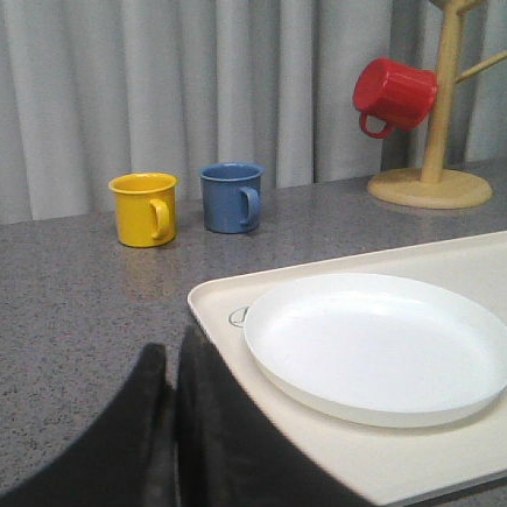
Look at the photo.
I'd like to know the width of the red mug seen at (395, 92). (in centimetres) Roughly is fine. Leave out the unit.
9

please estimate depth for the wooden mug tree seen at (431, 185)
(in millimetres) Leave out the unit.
757

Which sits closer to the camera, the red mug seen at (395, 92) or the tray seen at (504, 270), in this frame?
tray

